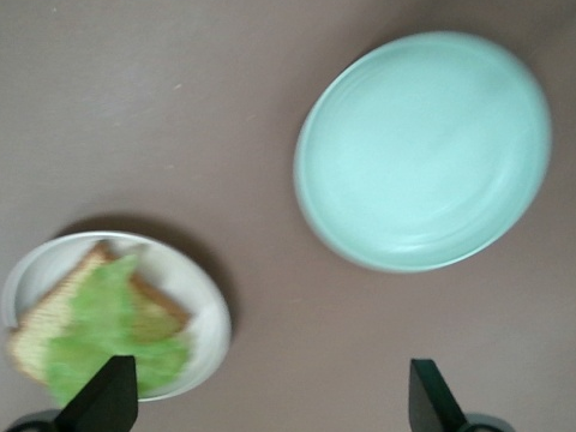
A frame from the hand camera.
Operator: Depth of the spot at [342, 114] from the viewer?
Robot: 36.1 centimetres or so.
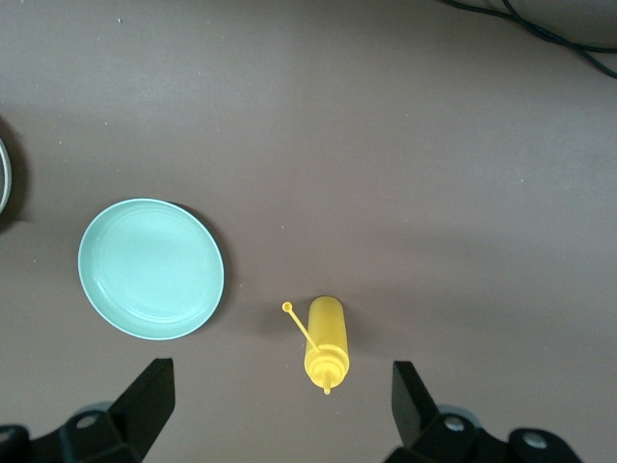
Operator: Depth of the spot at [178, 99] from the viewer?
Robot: 47.1 centimetres or so.
